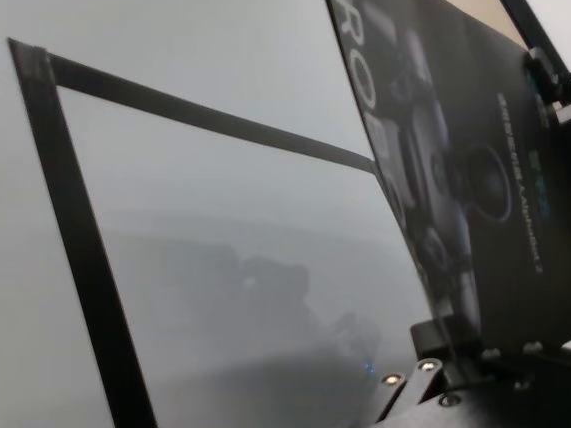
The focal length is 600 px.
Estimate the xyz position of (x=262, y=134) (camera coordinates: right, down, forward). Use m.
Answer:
(-0.013, -0.046, 0.350)

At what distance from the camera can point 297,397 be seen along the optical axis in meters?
0.263

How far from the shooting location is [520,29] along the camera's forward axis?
1.470 meters

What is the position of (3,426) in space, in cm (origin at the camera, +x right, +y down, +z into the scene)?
(-7.4, 5.6, 16.0)

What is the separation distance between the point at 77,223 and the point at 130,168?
0.042 m

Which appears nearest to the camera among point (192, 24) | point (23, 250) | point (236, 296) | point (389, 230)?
point (23, 250)

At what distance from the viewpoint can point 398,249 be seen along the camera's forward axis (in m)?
0.441

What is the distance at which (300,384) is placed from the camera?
0.270 metres

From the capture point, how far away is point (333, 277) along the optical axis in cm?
34.2

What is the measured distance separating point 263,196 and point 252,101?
0.069 metres

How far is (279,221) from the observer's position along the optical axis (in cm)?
32.1

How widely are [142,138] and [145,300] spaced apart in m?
0.077

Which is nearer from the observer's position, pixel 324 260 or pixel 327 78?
pixel 324 260

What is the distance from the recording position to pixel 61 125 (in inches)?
8.91

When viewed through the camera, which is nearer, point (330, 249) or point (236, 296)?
point (236, 296)

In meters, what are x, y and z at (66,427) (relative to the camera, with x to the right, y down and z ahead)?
(-0.062, 0.061, 0.173)

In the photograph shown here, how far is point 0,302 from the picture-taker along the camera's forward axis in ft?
0.576

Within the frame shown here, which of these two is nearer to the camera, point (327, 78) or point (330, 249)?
point (330, 249)

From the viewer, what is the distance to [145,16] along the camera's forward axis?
0.997ft

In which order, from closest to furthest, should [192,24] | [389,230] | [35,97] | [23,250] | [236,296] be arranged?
[23,250]
[35,97]
[236,296]
[192,24]
[389,230]

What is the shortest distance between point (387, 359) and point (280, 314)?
97 mm

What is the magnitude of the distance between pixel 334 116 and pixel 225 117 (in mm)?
150

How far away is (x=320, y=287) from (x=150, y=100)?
130mm
